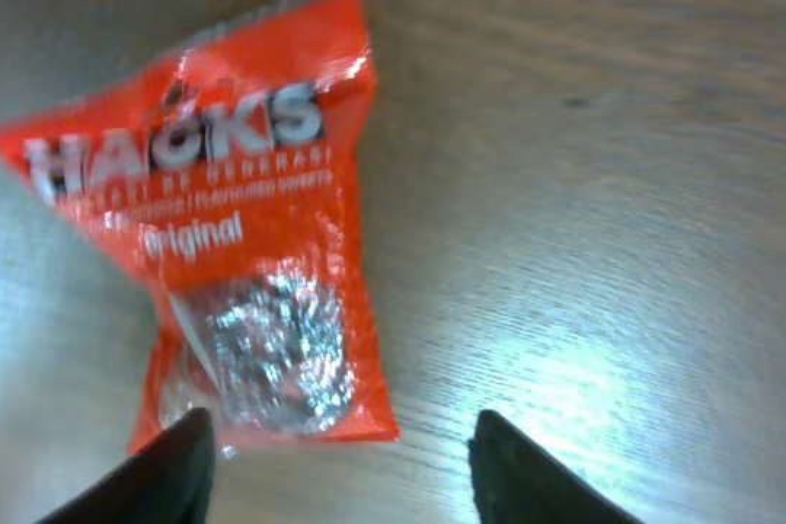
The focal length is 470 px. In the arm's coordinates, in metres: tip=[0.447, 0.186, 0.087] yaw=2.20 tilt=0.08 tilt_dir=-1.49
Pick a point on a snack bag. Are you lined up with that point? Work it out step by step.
Snack bag: at (191, 165)
Going straight down, the gripper lands at: (359, 259)
Offset right in the image ≈ -0.047 m
Offset up in the image ≈ 0.042 m
Image right, in the arm's axes = (cos(yaw), sin(yaw)) = (cos(2.20), sin(2.20)) = (-0.589, 0.808)
Image up, in the arm's axes = (-sin(yaw), cos(yaw)) = (-0.808, -0.589)
Move = offset right × image right + offset up × image up = -0.047 × (-0.589, 0.808) + 0.042 × (-0.808, -0.589) = (-0.006, -0.063) m
New position = tip + move = (0.447, 0.186) + (-0.006, -0.063) = (0.441, 0.123) m
Length of the move = √((-0.006)² + (-0.063)²) = 0.063 m
Lined up (within 0.02 m)? 0.063 ≥ 0.02, so no
